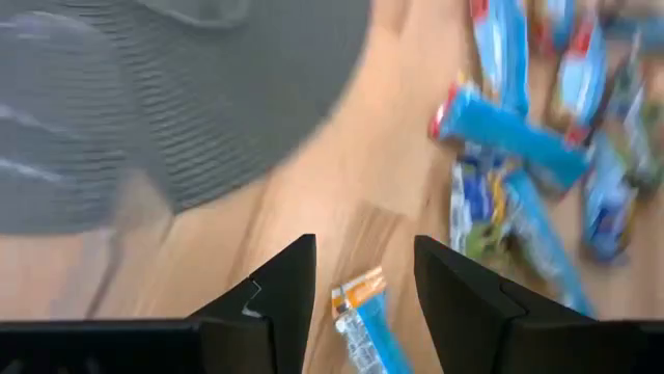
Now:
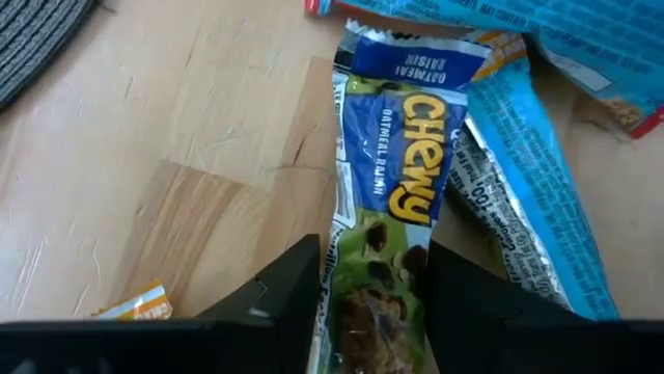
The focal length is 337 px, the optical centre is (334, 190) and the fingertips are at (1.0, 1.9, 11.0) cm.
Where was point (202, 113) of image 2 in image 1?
[379, 177]
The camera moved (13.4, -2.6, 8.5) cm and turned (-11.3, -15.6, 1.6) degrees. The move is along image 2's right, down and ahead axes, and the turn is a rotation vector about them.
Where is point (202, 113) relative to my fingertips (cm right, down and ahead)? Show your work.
In image 1: (379, 177)
Lens distortion: small
Without the rotation = (379, 177) rotated by (11.3, 15.6, -1.6) degrees = (480, 102)
Disparity in x = 480 − 202 = 278 px
Pixels from centre = 480 − 334 = 146 px
Depth = (focal length × move right − pixels from centre × move ahead) / disparity = (337 × 13.4 − 146 × 8.5) / 278 = (4515.8 − 1241) / 278 = 3274.8 / 278 = 11.8 cm
Right of the camera = (x − centre x) × depth / focal length = (202 − 334) × 11.8 / 337 = -4.6 cm
Down from the camera = (y − centre y) × depth / focal length = (113 − 190) × 11.8 / 337 = -2.7 cm
Offset = (right, down, depth) − fingertips = (-4.6, -2.7, 11.8) − (1.0, 1.9, 11.0) = (-5.6, -4.6, 0.8) cm
Would closing now pinch that exact spot? no
